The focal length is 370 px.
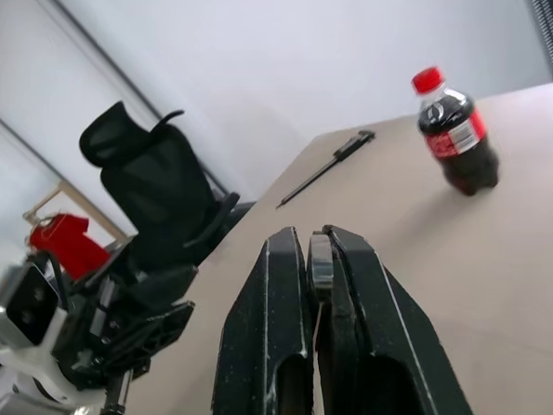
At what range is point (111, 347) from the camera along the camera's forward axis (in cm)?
22.0

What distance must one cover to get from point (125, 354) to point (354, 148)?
0.551 m

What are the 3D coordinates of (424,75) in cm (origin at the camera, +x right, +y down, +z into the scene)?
(14.5, -12.9, 35.9)

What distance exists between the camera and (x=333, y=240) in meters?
0.084

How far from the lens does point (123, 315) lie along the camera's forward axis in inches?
8.91

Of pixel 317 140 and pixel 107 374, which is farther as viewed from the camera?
pixel 317 140

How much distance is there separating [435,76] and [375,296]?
13.76 inches

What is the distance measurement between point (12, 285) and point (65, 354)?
52mm

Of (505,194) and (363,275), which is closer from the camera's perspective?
(363,275)

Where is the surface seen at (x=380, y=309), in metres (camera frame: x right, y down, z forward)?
(0.018, 0.018, 0.063)

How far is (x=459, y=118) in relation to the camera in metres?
0.349

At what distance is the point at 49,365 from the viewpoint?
8.25 inches

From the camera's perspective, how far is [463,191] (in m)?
0.399

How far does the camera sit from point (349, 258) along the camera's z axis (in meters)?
0.075

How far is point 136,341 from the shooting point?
22.0 cm

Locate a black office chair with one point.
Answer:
[155,185]

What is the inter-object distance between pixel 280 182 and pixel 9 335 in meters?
0.648

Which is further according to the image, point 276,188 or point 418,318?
point 276,188
